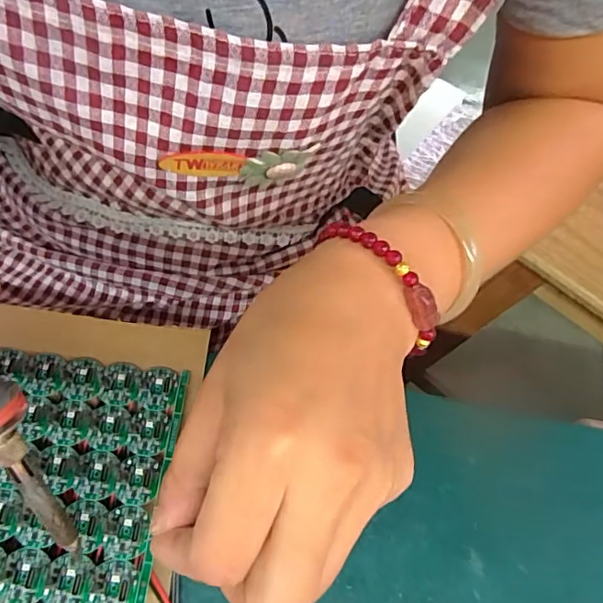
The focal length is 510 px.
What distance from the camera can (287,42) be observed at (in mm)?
204

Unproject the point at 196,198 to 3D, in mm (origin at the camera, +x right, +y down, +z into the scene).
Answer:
(-55, -52, 267)

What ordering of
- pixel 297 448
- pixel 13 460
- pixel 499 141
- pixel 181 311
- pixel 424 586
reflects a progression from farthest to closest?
pixel 181 311 → pixel 499 141 → pixel 424 586 → pixel 13 460 → pixel 297 448

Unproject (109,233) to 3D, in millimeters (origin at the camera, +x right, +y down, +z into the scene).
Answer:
(-134, -47, 351)

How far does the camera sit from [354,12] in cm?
20.4

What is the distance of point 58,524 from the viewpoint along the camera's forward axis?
0.175 m

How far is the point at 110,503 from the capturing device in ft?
0.686

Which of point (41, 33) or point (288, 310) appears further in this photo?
point (41, 33)

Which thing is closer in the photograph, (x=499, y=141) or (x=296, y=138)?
(x=296, y=138)

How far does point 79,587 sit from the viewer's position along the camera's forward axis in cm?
18.9

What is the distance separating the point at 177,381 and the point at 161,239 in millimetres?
139

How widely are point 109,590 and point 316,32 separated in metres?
0.234

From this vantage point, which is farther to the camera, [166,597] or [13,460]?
[166,597]

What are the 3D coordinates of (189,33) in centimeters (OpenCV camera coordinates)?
(-4.3, -10.0, 20.0)

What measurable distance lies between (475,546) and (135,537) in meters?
0.153

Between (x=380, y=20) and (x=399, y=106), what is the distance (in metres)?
0.051

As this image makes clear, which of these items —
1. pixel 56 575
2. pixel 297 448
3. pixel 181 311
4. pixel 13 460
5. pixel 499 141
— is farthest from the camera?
pixel 181 311

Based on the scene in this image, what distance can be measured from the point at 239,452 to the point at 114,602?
0.356 ft

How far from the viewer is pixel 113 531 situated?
0.202 m

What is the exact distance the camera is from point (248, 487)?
13.7 centimetres

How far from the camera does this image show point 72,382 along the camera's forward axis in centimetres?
23.4

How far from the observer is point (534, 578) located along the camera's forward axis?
8.98 inches

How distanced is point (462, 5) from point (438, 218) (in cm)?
7.7
